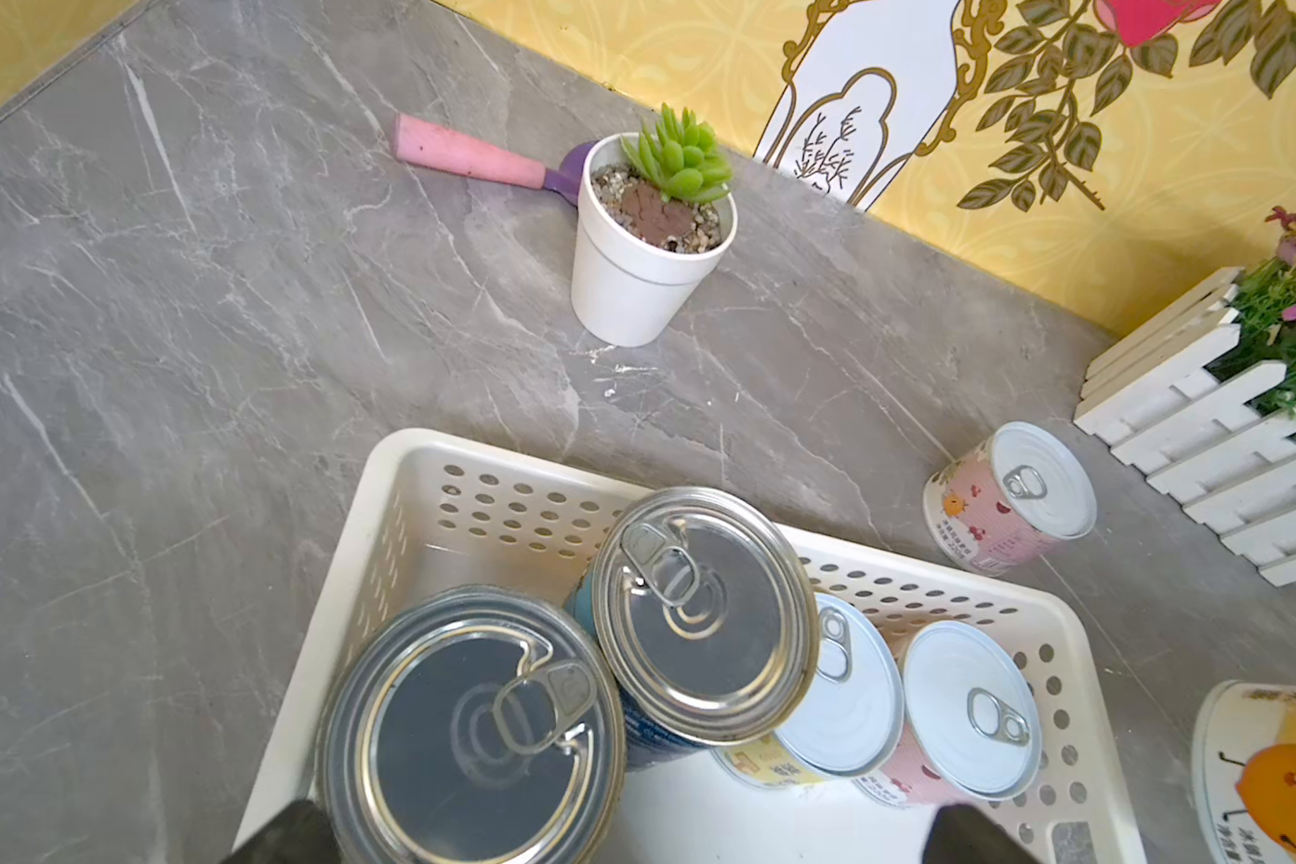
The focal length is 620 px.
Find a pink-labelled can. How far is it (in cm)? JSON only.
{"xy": [1009, 498], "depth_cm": 36.7}
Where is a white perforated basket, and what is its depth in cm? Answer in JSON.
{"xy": [463, 511], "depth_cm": 28.0}
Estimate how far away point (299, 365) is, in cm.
33.5
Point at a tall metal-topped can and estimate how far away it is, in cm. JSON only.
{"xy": [693, 596], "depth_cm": 21.9}
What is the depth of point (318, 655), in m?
0.198
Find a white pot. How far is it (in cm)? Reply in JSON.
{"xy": [637, 282], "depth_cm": 34.9}
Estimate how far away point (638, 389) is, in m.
0.398
